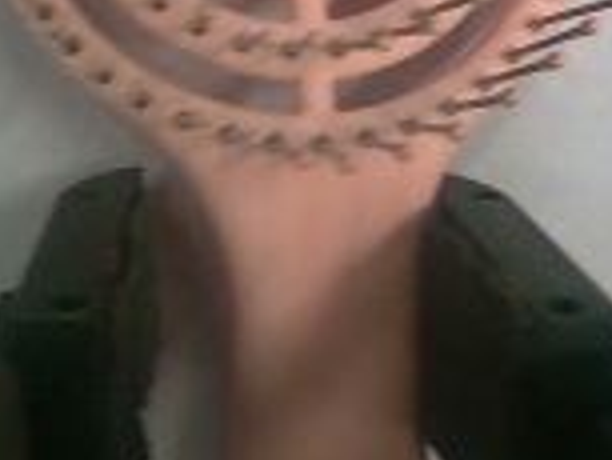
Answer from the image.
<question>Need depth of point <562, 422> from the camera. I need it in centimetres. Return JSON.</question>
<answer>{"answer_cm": 7.4}</answer>
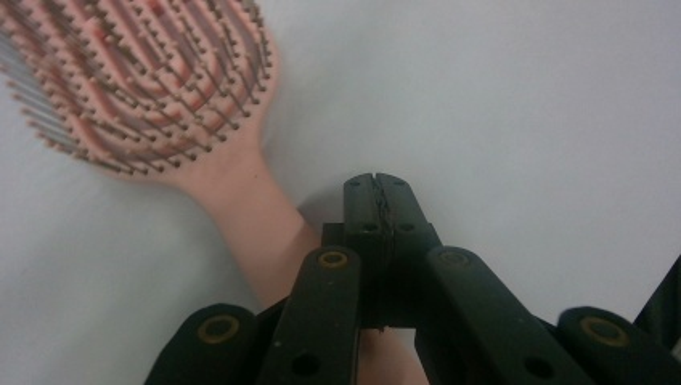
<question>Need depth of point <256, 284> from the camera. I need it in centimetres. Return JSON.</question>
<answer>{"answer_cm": 9.3}</answer>
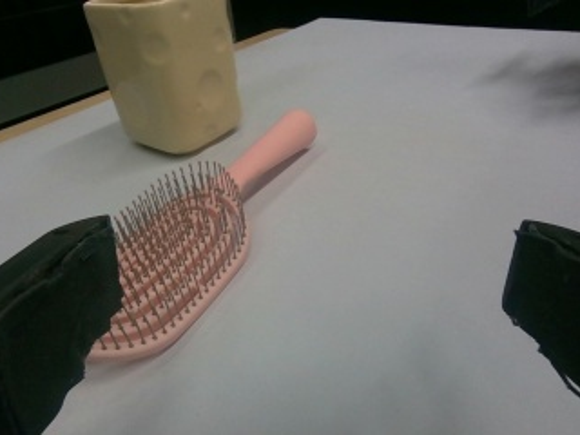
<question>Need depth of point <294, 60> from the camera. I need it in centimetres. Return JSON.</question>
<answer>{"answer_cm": 50.8}</answer>
